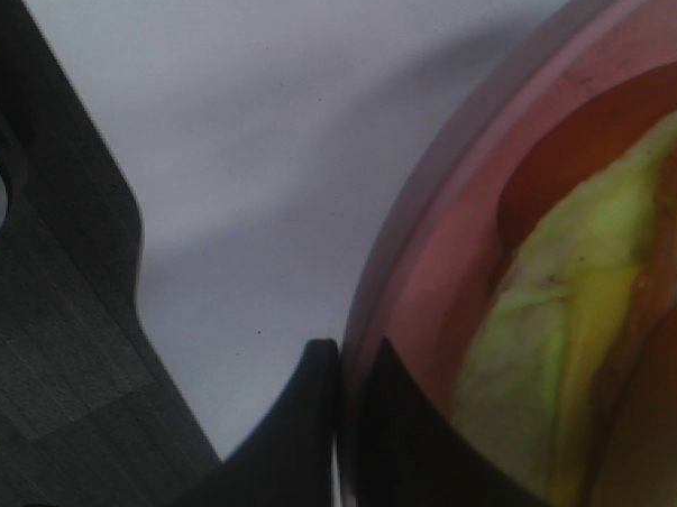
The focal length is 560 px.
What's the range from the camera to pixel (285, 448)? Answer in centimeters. About 7.8 cm from the camera.
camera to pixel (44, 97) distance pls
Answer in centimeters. Approximately 89.5 cm.
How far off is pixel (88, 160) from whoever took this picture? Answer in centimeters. The camera is 95.5 cm from pixel (88, 160).
